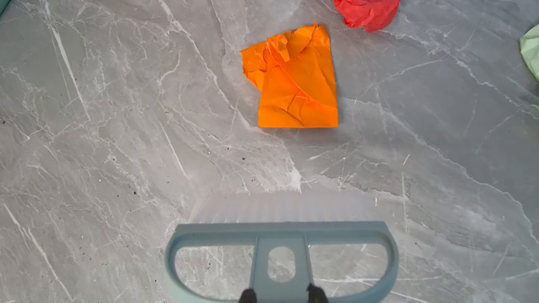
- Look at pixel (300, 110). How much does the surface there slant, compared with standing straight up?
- 82°
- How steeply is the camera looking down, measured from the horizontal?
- 75°
